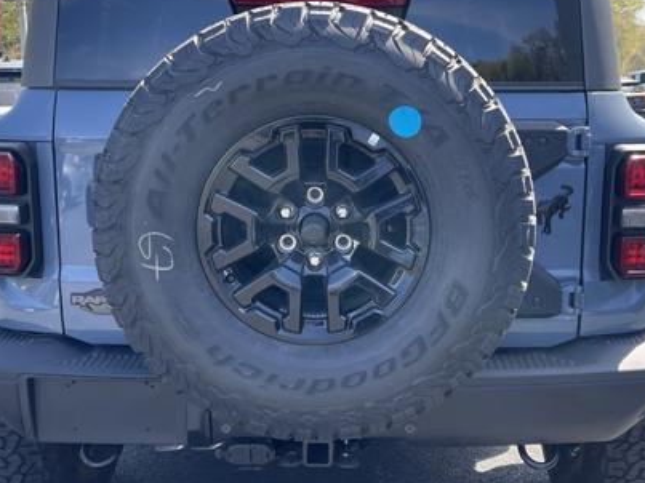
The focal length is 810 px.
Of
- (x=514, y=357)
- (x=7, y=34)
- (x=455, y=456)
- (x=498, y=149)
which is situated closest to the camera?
(x=498, y=149)

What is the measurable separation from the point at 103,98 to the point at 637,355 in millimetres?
1675

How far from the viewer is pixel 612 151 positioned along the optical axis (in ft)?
7.31

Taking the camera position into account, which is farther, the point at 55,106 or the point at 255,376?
the point at 55,106

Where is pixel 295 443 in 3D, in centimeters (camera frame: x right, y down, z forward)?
(-7, 56, 229)

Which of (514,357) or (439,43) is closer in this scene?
(439,43)

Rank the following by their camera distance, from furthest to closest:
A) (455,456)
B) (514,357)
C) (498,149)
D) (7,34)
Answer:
(7,34)
(455,456)
(514,357)
(498,149)

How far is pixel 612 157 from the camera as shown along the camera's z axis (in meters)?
2.23

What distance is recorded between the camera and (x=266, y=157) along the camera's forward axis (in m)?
2.00

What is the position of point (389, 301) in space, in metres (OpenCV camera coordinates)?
(0.17, 0.15, 2.00)

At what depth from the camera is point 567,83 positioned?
2.34 m

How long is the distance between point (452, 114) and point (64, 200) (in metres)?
1.14

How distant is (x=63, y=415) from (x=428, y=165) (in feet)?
4.01

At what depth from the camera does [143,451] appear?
144 inches

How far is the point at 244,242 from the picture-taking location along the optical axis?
2005 millimetres

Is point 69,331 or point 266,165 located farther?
point 69,331

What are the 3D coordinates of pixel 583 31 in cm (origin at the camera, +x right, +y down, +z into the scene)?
(77, -62, 236)

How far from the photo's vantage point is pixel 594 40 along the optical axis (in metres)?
2.34

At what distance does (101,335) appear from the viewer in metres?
2.36

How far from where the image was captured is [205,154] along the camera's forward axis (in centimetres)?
194

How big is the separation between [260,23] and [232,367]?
0.82 m

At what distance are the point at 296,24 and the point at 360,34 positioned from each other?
0.15m

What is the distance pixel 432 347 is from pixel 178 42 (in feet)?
3.89
